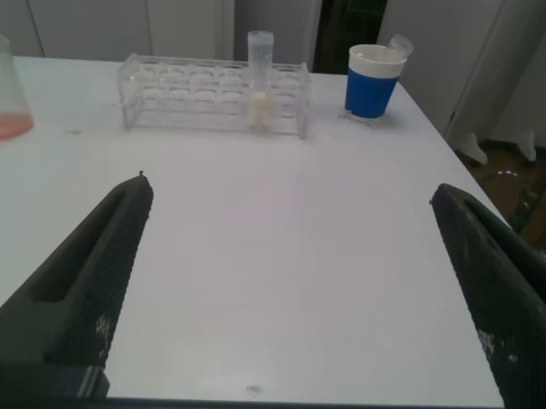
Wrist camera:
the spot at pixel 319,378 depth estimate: 0.249 m
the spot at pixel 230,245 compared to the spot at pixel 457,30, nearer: The spot at pixel 230,245
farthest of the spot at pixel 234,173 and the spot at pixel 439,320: The spot at pixel 234,173
